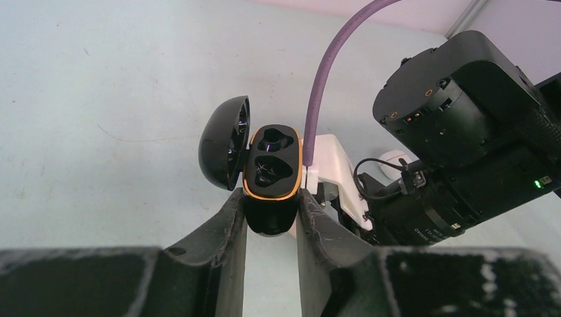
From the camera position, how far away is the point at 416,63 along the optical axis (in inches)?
7.10

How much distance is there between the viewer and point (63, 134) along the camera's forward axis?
1.084ft

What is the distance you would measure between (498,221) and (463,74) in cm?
41.5

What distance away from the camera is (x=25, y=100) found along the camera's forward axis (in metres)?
0.34

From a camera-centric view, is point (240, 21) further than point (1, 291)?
Yes

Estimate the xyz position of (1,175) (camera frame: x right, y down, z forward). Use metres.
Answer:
(-0.271, 0.017, 0.285)

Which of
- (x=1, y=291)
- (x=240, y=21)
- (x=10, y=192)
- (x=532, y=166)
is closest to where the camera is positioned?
(x=1, y=291)

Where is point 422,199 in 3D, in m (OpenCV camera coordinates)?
(0.100, 0.029, 0.208)

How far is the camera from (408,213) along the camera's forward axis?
8.47 inches

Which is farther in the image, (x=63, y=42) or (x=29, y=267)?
(x=63, y=42)

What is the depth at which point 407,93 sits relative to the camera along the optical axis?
17.2cm

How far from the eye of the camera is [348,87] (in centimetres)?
56.0

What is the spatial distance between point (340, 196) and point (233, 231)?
124mm

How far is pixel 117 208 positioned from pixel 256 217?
0.797ft

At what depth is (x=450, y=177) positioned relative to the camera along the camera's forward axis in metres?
0.20

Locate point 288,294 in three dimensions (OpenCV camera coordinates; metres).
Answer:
(0.007, 0.137, 0.296)

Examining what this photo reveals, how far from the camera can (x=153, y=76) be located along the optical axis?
428 mm

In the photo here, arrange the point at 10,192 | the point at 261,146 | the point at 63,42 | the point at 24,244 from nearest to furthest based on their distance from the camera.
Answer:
the point at 261,146 < the point at 24,244 < the point at 10,192 < the point at 63,42

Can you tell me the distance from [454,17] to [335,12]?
381 mm

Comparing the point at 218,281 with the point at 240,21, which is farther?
the point at 240,21

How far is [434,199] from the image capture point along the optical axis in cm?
20.3

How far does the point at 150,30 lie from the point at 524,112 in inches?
20.38

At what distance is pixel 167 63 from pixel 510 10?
85.8 cm
